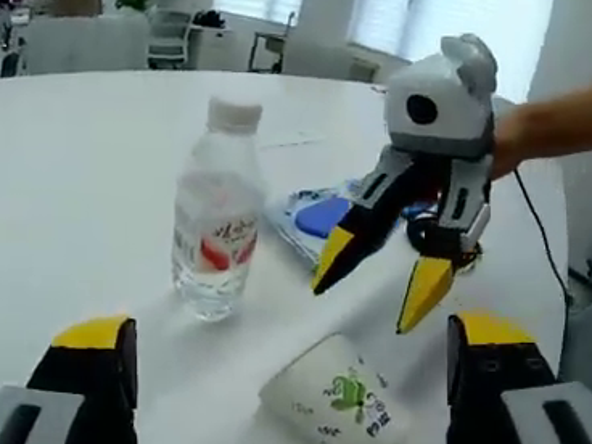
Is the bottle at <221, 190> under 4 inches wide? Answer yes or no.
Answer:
Yes
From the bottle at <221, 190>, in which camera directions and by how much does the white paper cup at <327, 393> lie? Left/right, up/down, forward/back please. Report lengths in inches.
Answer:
2.5 inches right, 4.4 inches down, 1.7 inches back
